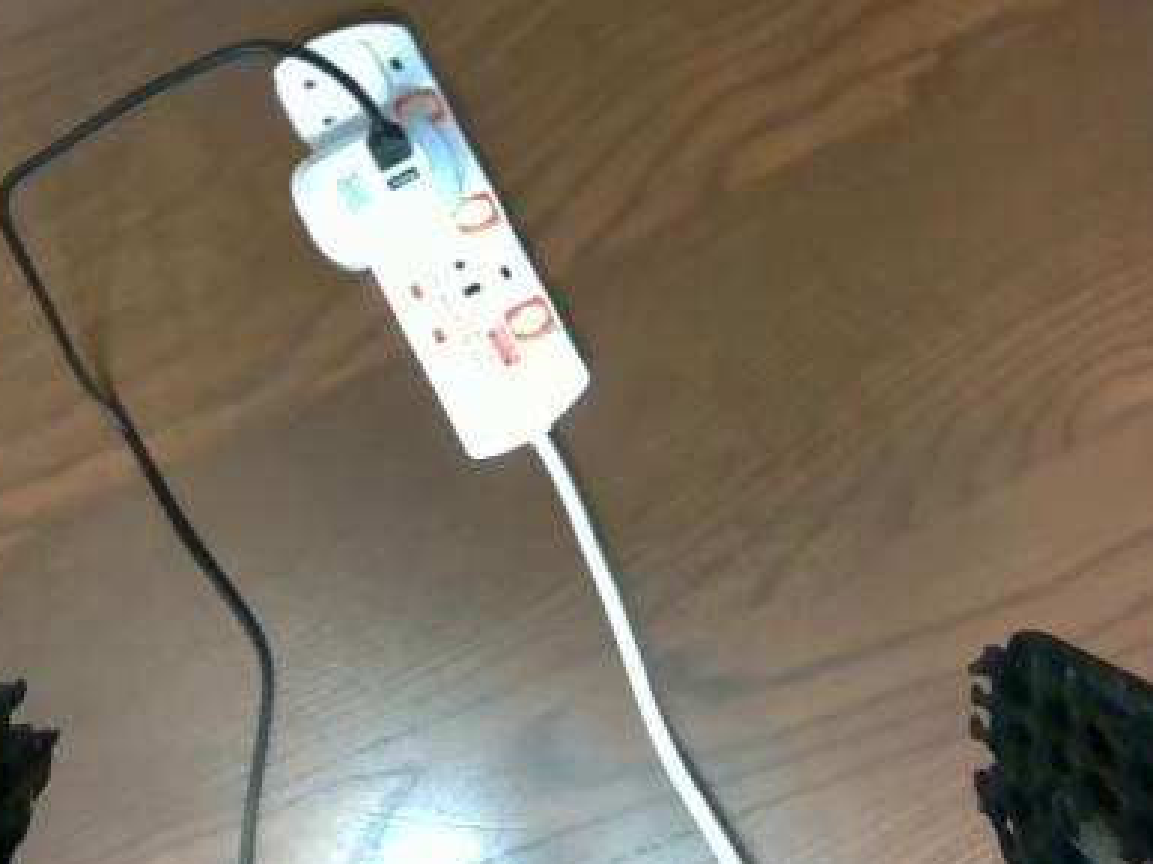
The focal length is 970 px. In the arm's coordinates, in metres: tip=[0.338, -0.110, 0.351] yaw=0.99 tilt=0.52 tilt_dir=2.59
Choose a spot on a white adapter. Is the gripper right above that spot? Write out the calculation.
White adapter: pixel (403, 218)
Spot straight below the gripper: (487, 535)
Offset right in the image ~ -0.036 m
Offset up in the image ~ 0.134 m
Image right, in the arm's axes = (cos(yaw), sin(yaw)) = (cos(0.99), sin(0.99)) = (0.549, 0.836)
Image up, in the arm's axes = (-sin(yaw), cos(yaw)) = (-0.836, 0.549)
Move = offset right * image right + offset up * image up = -0.036 * (0.549, 0.836) + 0.134 * (-0.836, 0.549) = (-0.132, 0.043) m
Goal = tip + move = (0.338, -0.110) + (-0.132, 0.043) = (0.206, -0.067) m
Length of the move = sqrt((-0.132)**2 + 0.043**2) = 0.139 m
Lined up (within 0.02 m)? 0.139 >= 0.02, so no
